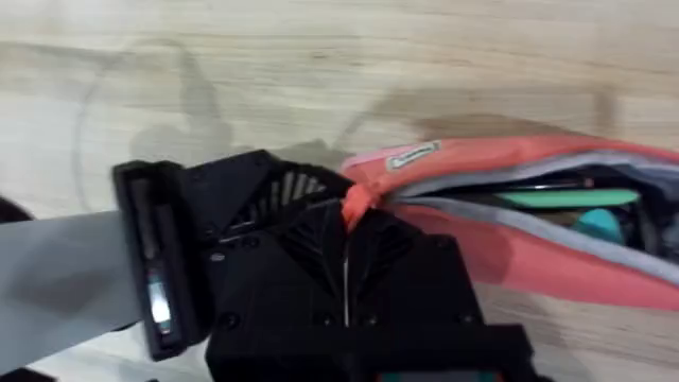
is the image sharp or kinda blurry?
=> It's a bit soft and blurry overall, with little fine detail.
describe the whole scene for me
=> A black gripper is holding the end of an open coral pouch by its tab over a light wood-grain surface. Inside the pouch are a pale green stick-like item, a teal item and some dark ones. A grey panel runs in from the left edge, and shadows fall on the surface.
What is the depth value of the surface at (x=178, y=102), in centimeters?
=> Around 32.7 cm.
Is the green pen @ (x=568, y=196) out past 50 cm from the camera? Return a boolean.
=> False
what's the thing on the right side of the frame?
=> It's an open coral-coloured zip pouch that looks like a pencil case, with some items inside.
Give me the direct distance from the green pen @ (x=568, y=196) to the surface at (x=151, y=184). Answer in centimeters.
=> The distance is about 23.5 cm.
